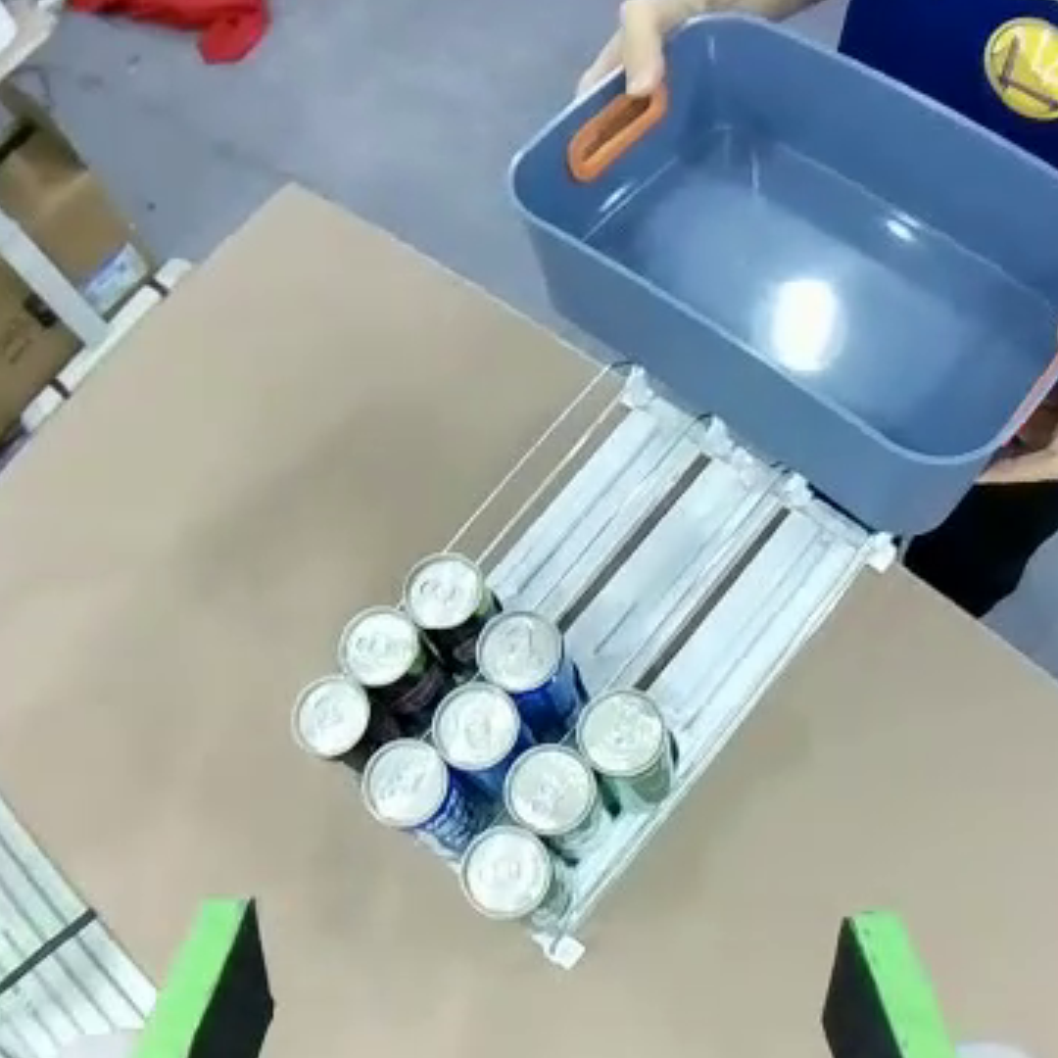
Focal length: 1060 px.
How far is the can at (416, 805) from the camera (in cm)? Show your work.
Real span ≈ 4.6 cm
Edge pixels: (395, 827), (450, 770)
Span in the image = √((450 − 395)² + (827 − 770)²) = 79 px
Distance = focal length × real span / span in the image = 1060 × 4.6 / 79 = 61.7 cm
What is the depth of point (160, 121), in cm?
225.4
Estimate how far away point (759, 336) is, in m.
0.557
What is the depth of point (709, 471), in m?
0.788
